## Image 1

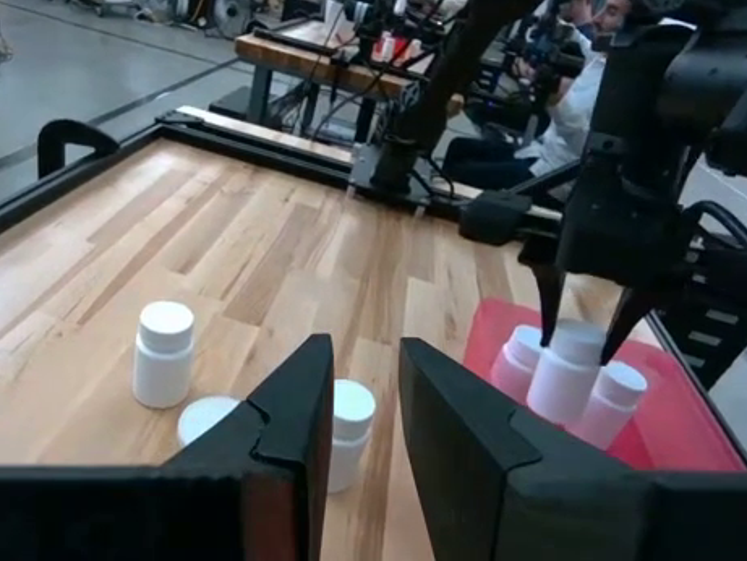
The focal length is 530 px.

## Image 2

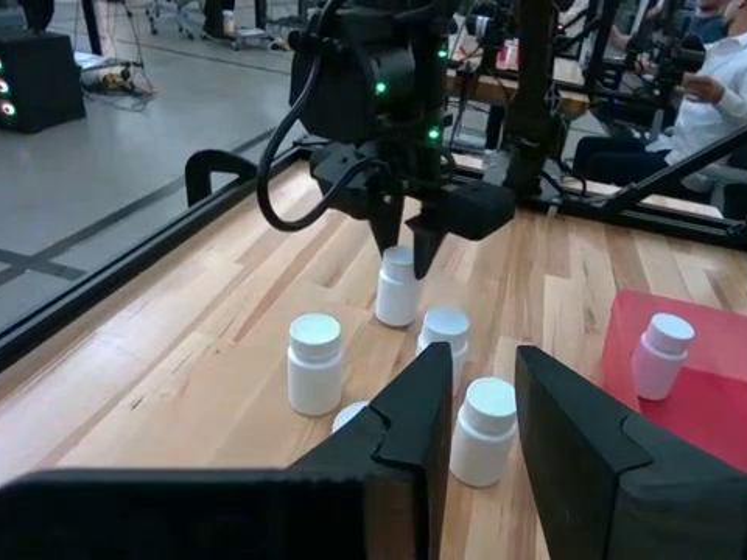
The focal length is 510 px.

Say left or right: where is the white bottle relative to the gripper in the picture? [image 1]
Left.

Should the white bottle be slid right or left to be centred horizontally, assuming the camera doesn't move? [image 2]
Left.

